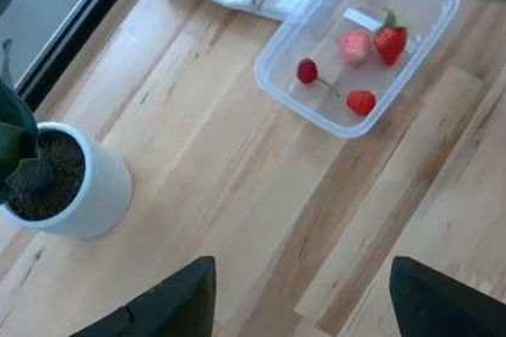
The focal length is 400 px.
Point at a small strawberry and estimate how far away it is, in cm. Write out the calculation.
Position in the image: (390, 39)
Endpoints: (377, 30), (405, 47)
Size in pixels = √((405 − 377)² + (47 − 30)²) = 33 px
Real size ≈ 3.2 cm
Distance = focal length × real size / size in pixels = 400 × 3.2 / 33 = 38.8 cm
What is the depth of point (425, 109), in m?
0.381
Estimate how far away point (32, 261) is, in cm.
41.1
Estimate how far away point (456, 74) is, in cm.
38.3
